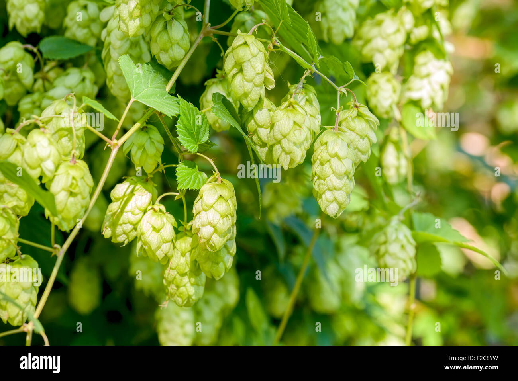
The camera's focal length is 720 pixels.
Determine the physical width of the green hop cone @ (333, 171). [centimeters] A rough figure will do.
2
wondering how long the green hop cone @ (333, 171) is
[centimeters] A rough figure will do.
4
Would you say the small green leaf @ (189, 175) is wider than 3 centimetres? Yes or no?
No
